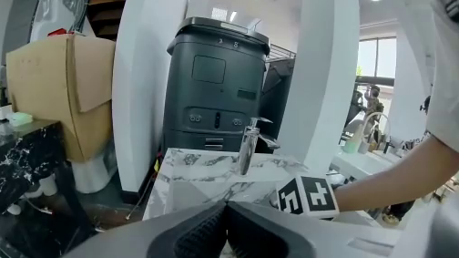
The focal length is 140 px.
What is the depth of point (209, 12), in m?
1.343
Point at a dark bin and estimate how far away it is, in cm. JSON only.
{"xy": [213, 87], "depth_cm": 66.3}
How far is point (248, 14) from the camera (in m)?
3.871
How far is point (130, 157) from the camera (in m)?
0.604
